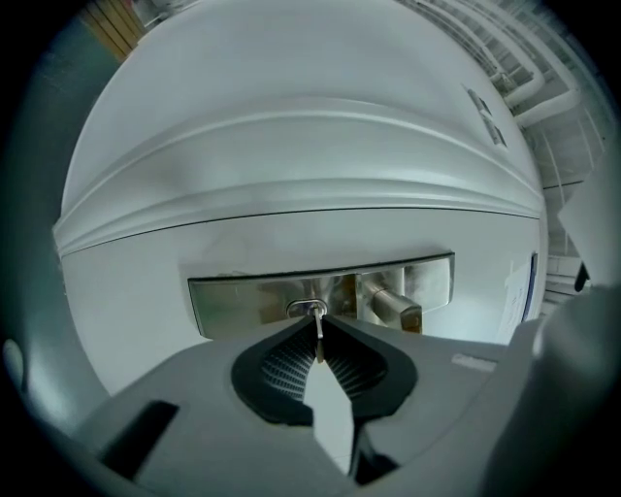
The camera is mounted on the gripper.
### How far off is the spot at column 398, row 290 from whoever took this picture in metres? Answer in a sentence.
I'd say 0.133 m.

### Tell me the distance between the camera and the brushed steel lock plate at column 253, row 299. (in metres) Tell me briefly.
0.117 m.

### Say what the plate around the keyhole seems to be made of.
Shiny metal

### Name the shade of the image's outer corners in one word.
Black

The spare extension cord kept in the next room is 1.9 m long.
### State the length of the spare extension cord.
1.9 m

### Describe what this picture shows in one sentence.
A gripper holds a key at the keyhole of a metal plate with a handle, set on a pale panel.

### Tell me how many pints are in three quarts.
There are six pints in three quarts.

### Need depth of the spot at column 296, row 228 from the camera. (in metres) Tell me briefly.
Looks like 0.128 m.

